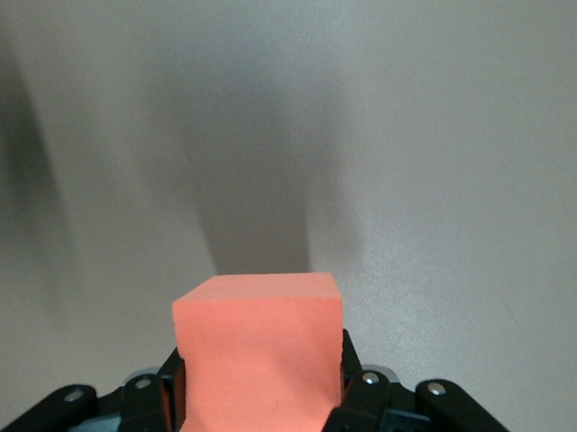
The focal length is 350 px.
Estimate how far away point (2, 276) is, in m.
0.267
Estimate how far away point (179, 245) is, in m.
0.252
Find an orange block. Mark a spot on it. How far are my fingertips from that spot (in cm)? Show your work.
Where the fingertips would meet: at (267, 344), depth ≈ 16.4 cm
Orange block: at (259, 337), depth ≈ 12.0 cm
Ahead = object depth − fingertip depth = 12.0 − 16.4 = -4.4 cm
Right of the fingertips ≈ 0.0 cm
Down from the fingertips ≈ -1.8 cm
Distance = √(ahead² + right² + down²) = √((-4.4)² + 0.0² + (-1.8)²) = 4.8 cm
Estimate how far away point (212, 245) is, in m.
0.250
